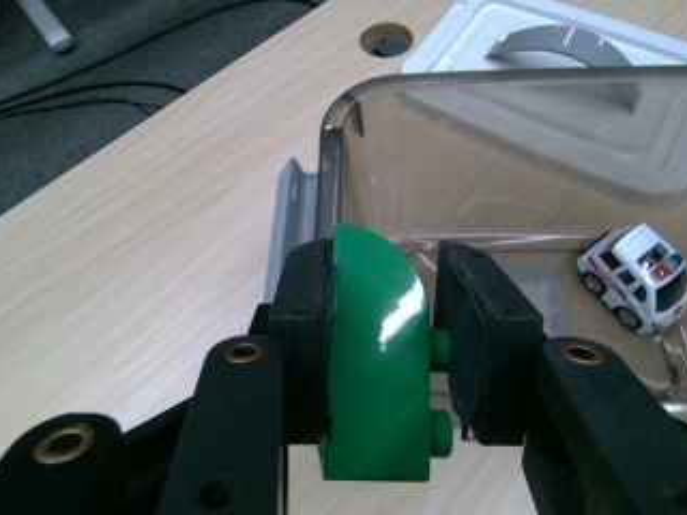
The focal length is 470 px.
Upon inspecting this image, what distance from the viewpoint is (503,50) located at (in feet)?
1.270

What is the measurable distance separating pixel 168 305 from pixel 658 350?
0.320 meters

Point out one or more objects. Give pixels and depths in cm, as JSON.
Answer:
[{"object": "little white toy car", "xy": [638, 277], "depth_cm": 26.6}, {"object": "green brick", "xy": [376, 355], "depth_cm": 9.0}]

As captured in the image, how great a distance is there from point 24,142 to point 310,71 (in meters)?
1.216

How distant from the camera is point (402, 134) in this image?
254 millimetres

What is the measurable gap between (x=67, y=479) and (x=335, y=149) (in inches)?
7.13

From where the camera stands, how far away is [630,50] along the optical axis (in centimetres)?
39.4

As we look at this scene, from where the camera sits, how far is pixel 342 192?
21.2cm

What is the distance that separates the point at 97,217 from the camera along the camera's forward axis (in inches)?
14.31

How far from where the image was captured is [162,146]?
0.393 metres

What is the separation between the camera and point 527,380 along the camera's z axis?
0.078 metres

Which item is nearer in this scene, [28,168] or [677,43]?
[677,43]

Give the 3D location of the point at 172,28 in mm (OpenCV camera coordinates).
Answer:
(-536, -719, 1460)

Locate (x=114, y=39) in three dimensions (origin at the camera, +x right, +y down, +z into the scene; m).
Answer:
(-0.715, -0.682, 1.452)

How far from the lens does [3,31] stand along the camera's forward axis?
1.509m

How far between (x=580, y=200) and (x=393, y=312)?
29.9cm

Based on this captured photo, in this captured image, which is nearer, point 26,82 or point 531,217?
point 531,217
